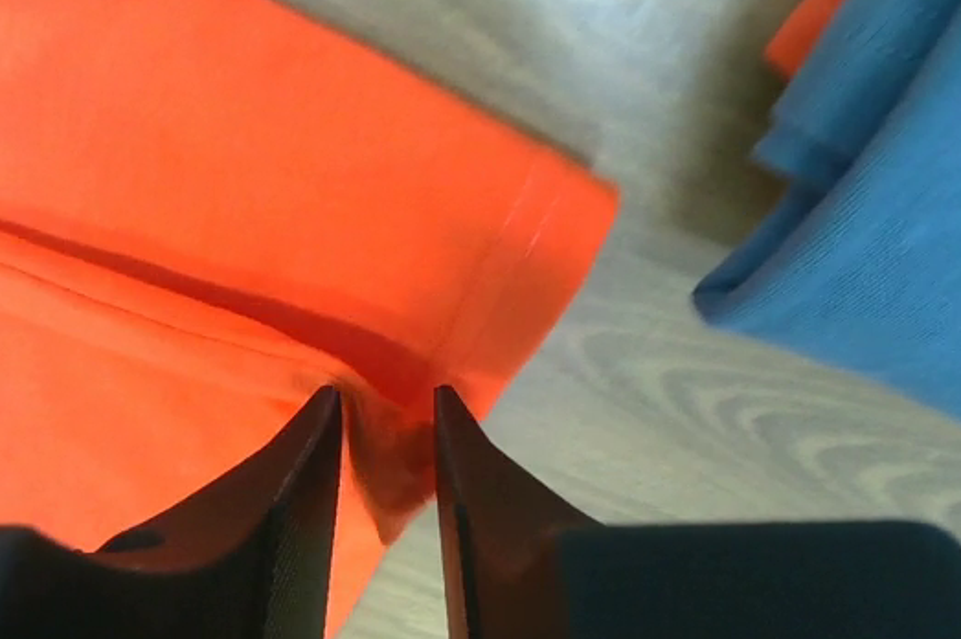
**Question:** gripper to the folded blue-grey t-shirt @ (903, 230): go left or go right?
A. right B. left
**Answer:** A

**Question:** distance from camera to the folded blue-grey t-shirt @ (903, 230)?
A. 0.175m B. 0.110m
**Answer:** B

